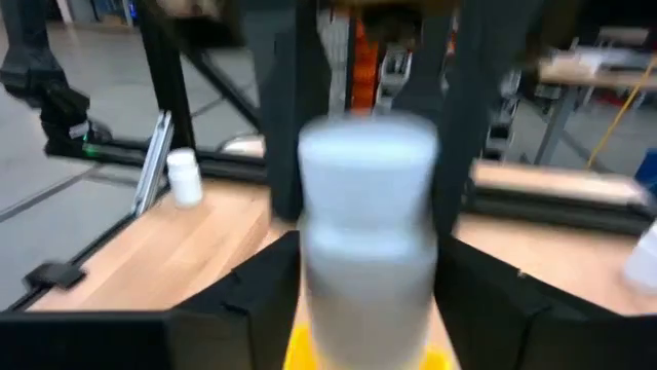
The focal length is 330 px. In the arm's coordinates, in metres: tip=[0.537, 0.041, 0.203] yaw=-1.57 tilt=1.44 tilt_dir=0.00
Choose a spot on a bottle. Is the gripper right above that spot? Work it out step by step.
Bottle: pixel (368, 155)
Where the gripper would land: (361, 243)
Gap right in the picture ≈ -0.002 m
Gap up in the picture ≈ -0.018 m (as if seen from straight overhead; perspective puts the point's pixel above the landing spot)
Picture right, in the arm's axes = (cos(yaw), sin(yaw)) = (cos(-1.57), sin(-1.57)) = (0.001, -1.000)
Picture up, in the arm's axes = (-sin(yaw), cos(yaw)) = (1.000, 0.001)
Move = gap right × picture right + gap up × picture up = -0.002 × (0.001, -1.000) + (-0.018) × (1.000, 0.001) = (-0.018, 0.002) m
Target = tip + move = (0.537, 0.041) + (-0.018, 0.002) = (0.519, 0.043) m
Distance to move = √((-0.018)² + 0.002²) = 0.018 m
Lined up (within 0.02 m)? 0.018 < 0.02, so yes
